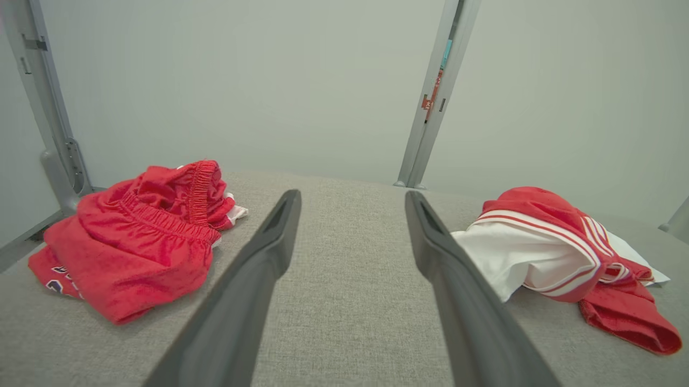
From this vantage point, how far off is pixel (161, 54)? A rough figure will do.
About 63 centimetres.
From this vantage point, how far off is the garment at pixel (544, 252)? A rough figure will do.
About 23 centimetres.
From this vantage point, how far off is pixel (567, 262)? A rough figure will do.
About 22 centimetres.
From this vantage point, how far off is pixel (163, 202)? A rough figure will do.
About 26 centimetres.
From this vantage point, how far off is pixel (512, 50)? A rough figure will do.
About 64 centimetres.
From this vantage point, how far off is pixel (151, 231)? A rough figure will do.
About 23 centimetres.
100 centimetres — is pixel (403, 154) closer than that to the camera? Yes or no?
Yes.
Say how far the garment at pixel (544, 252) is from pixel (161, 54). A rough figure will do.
About 84 centimetres.
